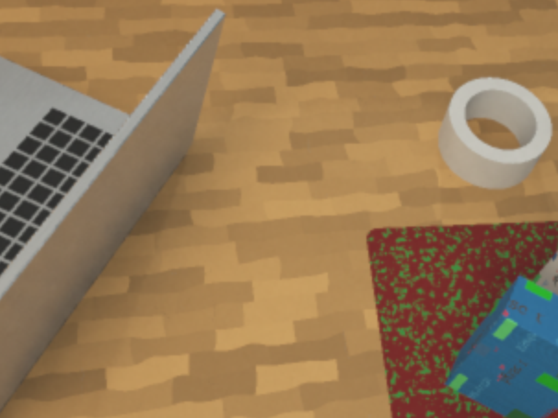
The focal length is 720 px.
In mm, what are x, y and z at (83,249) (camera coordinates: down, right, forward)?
(29, -138, 543)

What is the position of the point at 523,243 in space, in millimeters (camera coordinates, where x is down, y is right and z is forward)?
(35, 242, 688)

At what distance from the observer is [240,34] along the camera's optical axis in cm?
80.2

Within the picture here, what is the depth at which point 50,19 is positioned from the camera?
79.5cm

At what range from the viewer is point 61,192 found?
678mm

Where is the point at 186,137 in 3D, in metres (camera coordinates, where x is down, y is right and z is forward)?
(-0.065, -0.081, 0.671)

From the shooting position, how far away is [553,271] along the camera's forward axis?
613 mm

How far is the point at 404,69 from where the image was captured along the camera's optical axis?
31.19 inches

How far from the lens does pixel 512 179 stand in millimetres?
707

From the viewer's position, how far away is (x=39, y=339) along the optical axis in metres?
0.575

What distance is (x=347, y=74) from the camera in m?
0.783

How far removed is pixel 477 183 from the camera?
2.347ft
